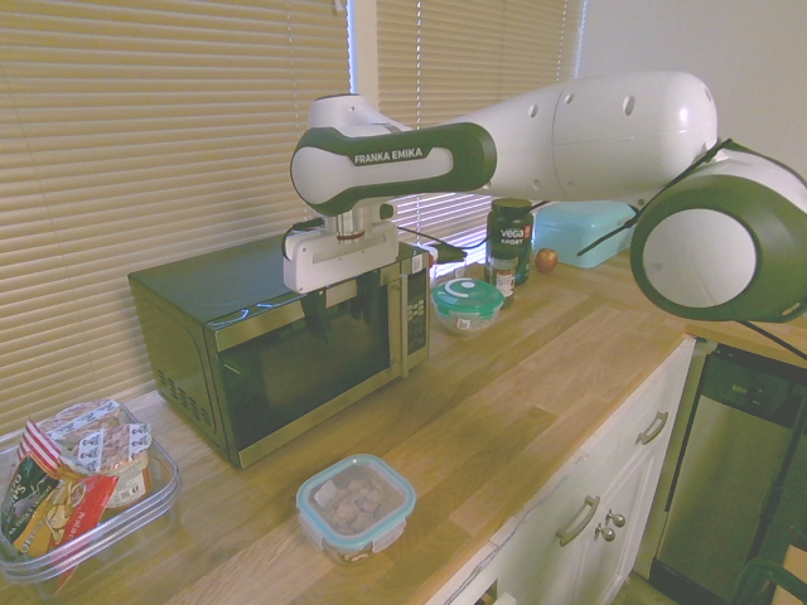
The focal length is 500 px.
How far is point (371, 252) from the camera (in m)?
0.774
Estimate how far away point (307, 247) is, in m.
0.684
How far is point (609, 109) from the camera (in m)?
0.405
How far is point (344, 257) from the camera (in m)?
0.739
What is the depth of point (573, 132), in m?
0.422
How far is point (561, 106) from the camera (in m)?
0.432
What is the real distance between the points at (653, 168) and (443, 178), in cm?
17.9
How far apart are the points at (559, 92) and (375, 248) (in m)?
0.395
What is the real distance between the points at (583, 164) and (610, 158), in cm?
2.3
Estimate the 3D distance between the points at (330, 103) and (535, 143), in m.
0.305
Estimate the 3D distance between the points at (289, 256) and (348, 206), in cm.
15.6
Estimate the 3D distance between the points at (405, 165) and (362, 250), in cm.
27.8
